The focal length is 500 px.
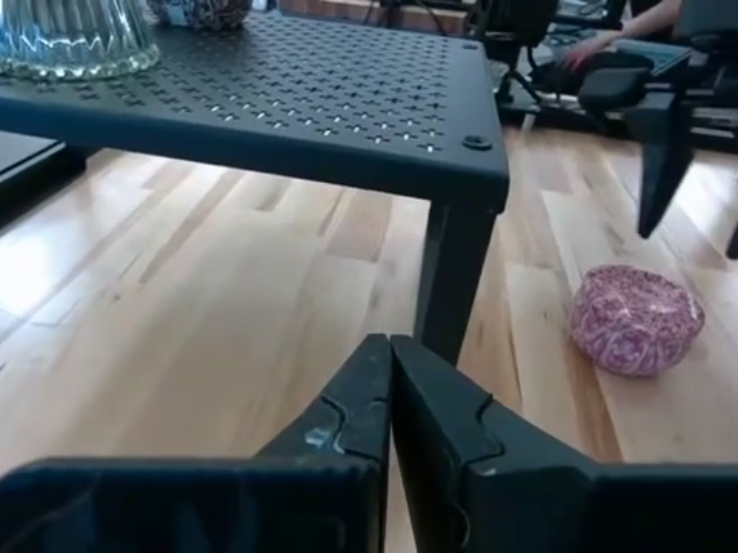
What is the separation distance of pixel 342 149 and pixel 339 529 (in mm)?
124

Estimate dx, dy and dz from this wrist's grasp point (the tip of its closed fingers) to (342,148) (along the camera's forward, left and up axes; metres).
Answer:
(0.037, 0.013, 0.058)

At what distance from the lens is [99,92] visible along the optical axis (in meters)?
0.164

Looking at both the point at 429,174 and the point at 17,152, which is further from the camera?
the point at 17,152

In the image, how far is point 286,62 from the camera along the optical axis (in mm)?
223

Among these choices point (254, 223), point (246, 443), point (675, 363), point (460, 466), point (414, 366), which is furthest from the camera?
point (254, 223)

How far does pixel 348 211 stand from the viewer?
409 millimetres

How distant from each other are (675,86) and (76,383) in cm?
38.3

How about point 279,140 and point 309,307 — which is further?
point 309,307

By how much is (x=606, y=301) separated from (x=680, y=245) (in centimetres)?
18.1

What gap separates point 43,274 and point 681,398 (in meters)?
0.377

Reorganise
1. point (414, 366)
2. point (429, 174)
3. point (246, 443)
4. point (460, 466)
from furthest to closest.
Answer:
1. point (246, 443)
2. point (429, 174)
3. point (414, 366)
4. point (460, 466)

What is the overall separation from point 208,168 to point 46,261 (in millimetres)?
175

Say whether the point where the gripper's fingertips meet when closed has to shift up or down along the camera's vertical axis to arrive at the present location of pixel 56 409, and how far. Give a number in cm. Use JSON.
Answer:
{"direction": "down", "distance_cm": 4.1}

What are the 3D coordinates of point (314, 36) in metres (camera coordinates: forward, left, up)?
(0.276, 0.031, 0.133)

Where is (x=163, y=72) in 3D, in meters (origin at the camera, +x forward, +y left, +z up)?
(0.191, 0.081, 0.080)

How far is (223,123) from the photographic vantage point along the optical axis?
0.497 feet

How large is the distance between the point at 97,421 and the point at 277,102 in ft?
0.529

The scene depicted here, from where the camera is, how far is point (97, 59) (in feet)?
0.585

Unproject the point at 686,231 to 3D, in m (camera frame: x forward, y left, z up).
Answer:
(0.436, -0.271, 0.039)

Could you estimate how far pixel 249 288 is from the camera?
0.313m

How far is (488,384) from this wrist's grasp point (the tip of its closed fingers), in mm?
174

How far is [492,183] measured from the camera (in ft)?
0.469

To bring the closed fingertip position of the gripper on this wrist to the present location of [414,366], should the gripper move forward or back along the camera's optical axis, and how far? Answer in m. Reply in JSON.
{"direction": "back", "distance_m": 0.023}

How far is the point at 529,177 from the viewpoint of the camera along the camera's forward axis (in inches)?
19.56

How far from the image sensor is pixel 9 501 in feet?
0.110

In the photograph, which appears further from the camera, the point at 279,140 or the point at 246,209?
the point at 246,209
